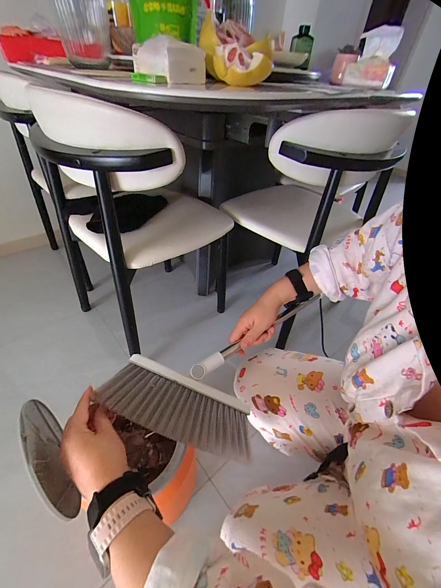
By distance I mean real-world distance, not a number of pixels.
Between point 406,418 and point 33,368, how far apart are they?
3.447 ft

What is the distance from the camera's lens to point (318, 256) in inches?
18.95

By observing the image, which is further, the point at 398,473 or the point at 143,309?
the point at 143,309

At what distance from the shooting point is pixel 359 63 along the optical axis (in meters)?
0.755

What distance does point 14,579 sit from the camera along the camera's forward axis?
525mm

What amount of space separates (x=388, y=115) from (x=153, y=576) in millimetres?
846

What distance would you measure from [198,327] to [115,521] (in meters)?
0.807

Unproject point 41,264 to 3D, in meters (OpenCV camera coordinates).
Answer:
(-0.922, -0.153, 1.288)

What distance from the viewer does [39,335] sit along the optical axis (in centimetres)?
96.6

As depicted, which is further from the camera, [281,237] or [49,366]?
[49,366]

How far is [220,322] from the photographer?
3.531 feet

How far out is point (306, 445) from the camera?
478 millimetres

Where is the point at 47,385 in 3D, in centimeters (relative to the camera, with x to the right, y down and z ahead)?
(-57.6, 30.3, 83.0)

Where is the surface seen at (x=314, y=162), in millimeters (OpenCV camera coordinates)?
(218, -305, 580)

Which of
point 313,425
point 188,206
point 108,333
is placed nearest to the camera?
point 313,425

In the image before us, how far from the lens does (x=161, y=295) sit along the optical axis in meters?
1.202

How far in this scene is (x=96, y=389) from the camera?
1.230 feet

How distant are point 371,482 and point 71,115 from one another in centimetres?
70.2

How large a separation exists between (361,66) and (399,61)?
0.096m

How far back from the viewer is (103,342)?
965 mm

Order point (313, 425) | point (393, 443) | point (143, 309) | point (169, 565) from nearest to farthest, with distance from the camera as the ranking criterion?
point (169, 565) → point (393, 443) → point (313, 425) → point (143, 309)

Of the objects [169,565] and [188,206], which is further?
[188,206]

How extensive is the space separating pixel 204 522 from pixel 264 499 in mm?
347
